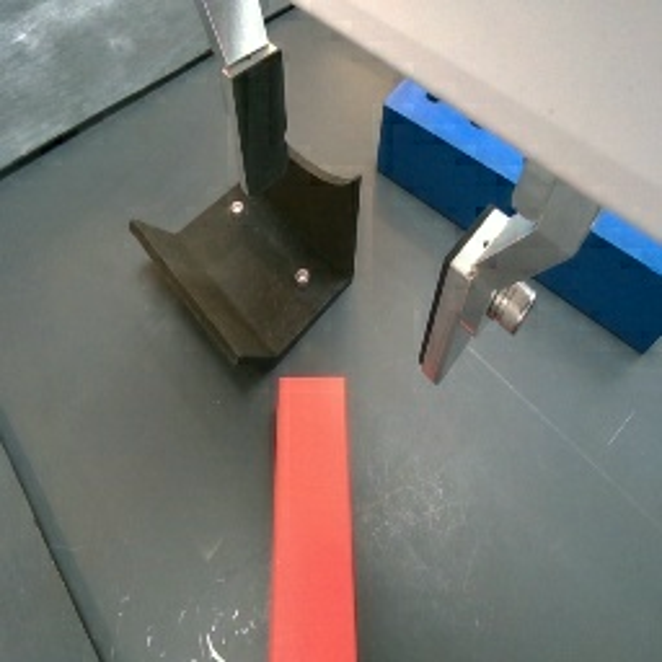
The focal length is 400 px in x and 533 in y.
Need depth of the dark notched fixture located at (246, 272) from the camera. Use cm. 29.9
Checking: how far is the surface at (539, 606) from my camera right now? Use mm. 212
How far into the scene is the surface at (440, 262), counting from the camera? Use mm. 314
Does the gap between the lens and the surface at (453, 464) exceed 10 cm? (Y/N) Y
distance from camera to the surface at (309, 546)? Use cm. 20.1
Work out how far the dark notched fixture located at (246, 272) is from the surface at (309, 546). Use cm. 15.8
